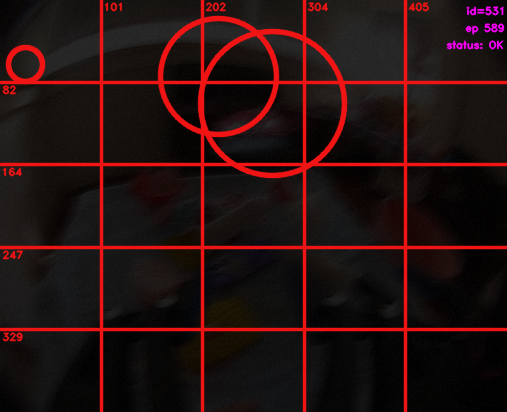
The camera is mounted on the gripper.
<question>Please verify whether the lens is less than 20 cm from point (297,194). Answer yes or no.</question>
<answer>No.</answer>
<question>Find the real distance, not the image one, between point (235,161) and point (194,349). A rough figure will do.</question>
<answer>82 cm.</answer>
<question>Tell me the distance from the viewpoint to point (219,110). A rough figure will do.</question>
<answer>112 cm.</answer>
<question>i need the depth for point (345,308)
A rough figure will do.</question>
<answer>7 cm.</answer>
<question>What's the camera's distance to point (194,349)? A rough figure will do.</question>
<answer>14 cm.</answer>
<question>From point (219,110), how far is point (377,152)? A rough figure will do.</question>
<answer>123 cm.</answer>
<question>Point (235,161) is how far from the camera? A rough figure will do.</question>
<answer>87 cm.</answer>
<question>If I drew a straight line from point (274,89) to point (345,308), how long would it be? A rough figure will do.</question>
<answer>155 cm.</answer>
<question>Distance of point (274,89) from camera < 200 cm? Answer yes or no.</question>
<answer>Yes.</answer>
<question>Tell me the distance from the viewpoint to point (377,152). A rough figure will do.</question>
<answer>128 cm.</answer>
